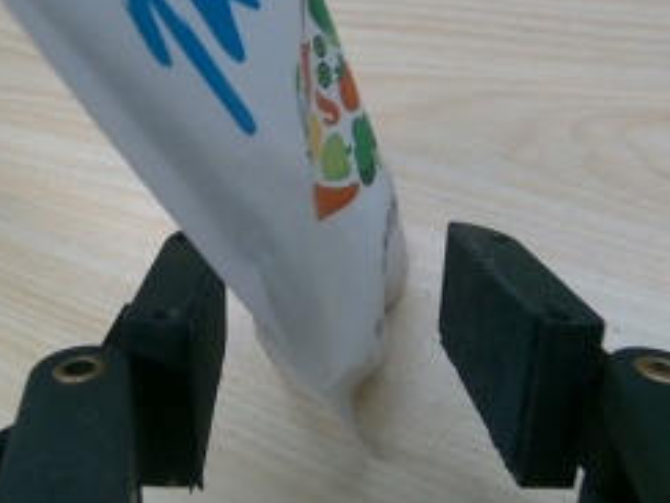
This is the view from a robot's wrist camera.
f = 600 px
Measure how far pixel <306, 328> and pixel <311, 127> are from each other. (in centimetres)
About 2.8 centimetres.
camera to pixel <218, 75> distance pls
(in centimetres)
About 6.2 centimetres.
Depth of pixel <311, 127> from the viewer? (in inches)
About 3.3 inches.
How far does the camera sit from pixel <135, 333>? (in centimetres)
About 7.1 centimetres.
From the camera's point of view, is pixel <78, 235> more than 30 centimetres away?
Nope.
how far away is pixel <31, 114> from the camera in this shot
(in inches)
About 9.2 inches.
